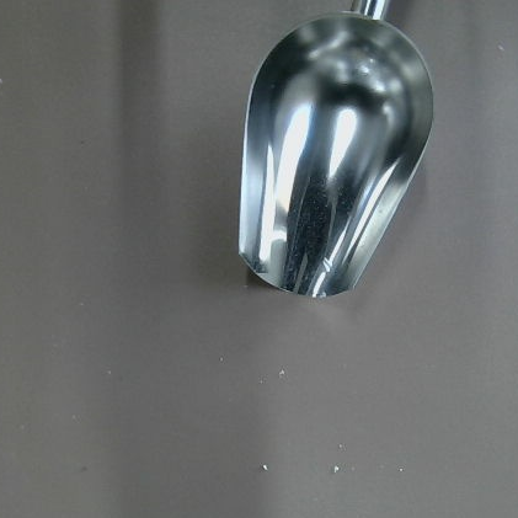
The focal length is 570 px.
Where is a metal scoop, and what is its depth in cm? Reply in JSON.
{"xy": [340, 101], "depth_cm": 30.7}
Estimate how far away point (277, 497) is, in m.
0.33
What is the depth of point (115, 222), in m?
0.34
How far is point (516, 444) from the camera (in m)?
0.32
